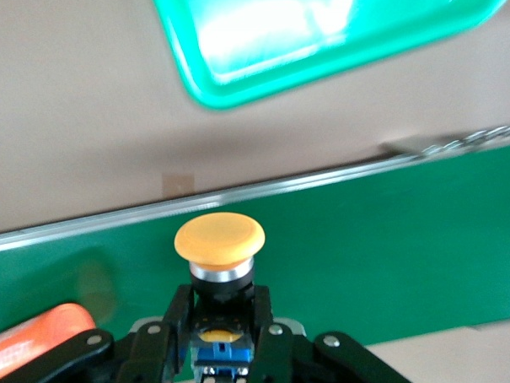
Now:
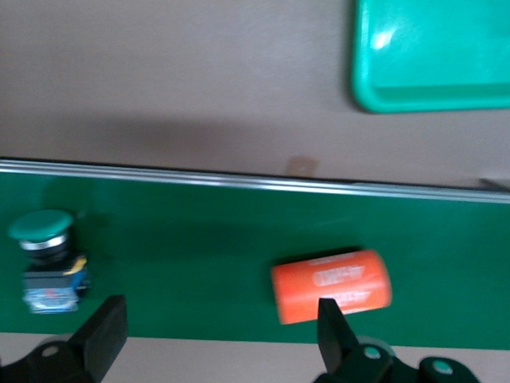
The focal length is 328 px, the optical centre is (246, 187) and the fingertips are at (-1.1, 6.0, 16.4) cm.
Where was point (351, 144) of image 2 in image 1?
[220, 148]
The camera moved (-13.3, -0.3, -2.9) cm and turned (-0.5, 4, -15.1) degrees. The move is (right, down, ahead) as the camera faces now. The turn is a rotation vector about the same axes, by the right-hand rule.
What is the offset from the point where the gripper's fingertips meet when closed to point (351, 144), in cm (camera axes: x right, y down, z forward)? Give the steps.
Same point in image 1: (220, 148)
Lens distortion: small
With the camera's turn undone = (220, 148) rotated by (0.5, -4, 15.1) degrees = (209, 136)
Disparity in x = 209 - 351 = -142 px
Pixels from centre = 209 - 246 = -37 px
Depth = (focal length * move right - pixels from centre * move ahead) / disparity = (328 * (-13.3) - (-37) * (-2.9)) / (-142) = (-4362.4 - 107.3) / (-142) = -4469.7 / (-142) = 31.5 cm
Right of the camera = (x - centre x) * depth / focal length = (351 - 246) * 31.5 / 328 = 10.1 cm
Down from the camera = (y - centre y) * depth / focal length = (144 - 187) * 31.5 / 328 = -4.1 cm
Offset = (right, down, depth) - fingertips = (10.1, -4.1, 31.5) - (-1.1, 6.0, 16.4) = (11.2, -10.1, 15.1) cm
Between the fingers? no
